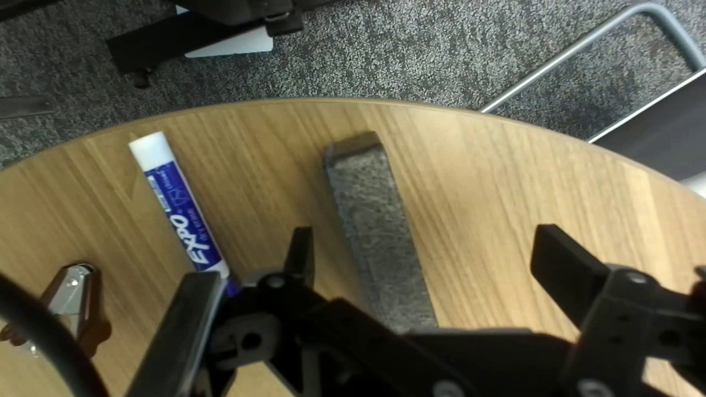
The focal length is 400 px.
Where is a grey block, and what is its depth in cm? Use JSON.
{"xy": [368, 202], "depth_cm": 18.8}
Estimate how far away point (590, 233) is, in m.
0.240
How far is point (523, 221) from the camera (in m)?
0.240
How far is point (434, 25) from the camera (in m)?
0.892
